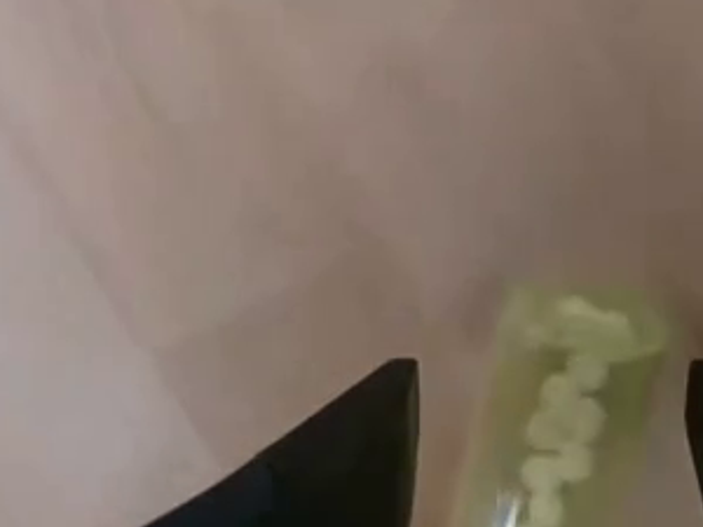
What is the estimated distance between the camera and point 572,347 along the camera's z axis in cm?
10.4

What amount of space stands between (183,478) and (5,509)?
3.7 cm

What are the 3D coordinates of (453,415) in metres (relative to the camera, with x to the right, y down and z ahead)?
(0.016, 0.023, 0.114)

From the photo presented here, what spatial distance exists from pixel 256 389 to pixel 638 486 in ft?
0.199

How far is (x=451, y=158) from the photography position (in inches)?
4.01

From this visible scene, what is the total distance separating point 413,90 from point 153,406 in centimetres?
6.8

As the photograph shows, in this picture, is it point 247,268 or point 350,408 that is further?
point 247,268

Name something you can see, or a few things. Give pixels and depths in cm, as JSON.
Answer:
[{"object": "pale yellow-green medicine bottle", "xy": [554, 448], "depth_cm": 10.9}]

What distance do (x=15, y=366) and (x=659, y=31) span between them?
0.374ft

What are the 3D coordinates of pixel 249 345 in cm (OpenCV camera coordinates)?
(-1.5, 1.3, 12.2)

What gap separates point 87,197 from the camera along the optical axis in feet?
0.400

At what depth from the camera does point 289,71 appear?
4.14 inches

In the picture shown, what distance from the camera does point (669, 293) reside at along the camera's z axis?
0.322 ft

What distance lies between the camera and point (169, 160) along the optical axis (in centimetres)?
11.5

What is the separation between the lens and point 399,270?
11.0 centimetres

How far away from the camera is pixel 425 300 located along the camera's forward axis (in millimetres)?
110

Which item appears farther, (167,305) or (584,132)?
(167,305)

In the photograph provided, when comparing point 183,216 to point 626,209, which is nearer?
point 626,209
